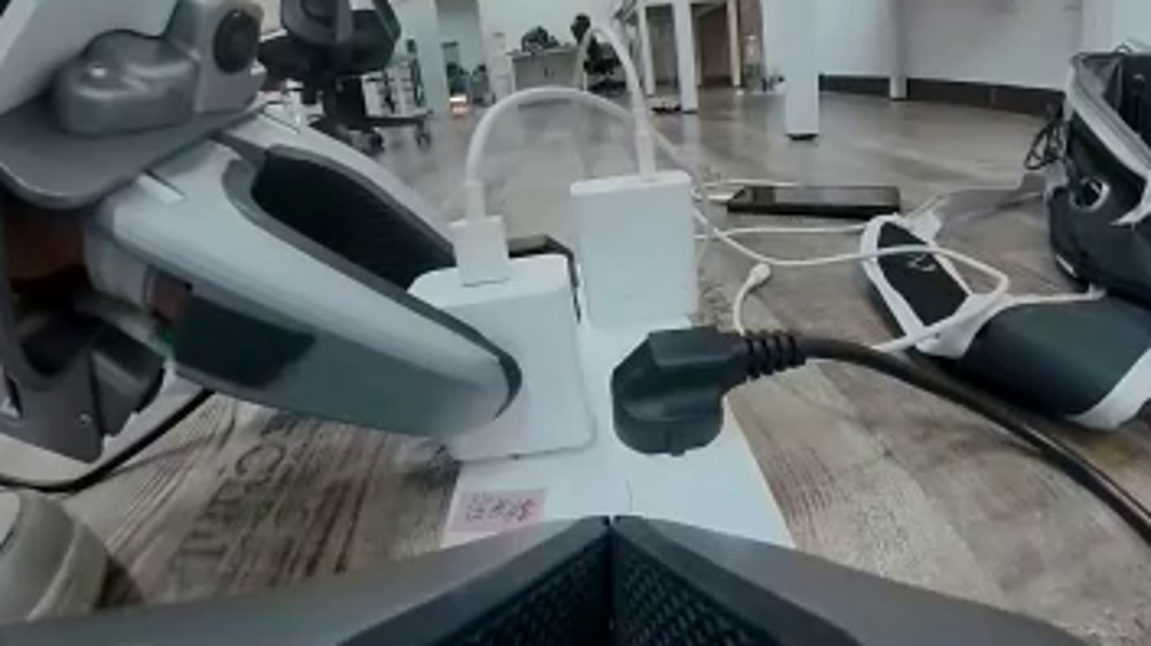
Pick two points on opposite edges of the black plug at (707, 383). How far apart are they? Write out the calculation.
Actual size ≈ 3.3 cm
Edge pixels: (707, 331), (707, 442)
Size in the image = 442 − 331 = 111 px
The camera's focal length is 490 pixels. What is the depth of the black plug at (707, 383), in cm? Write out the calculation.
Depth = focal length × actual size / size in the image = 490 × 3.3 / 111 = 14.6 cm
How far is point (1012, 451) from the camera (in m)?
0.15
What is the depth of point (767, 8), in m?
2.69
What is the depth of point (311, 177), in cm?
13.4
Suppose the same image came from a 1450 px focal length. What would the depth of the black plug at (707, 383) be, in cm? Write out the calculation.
Depth = focal length × actual size / size in the image = 1450 × 3.3 / 111 = 43.1 cm
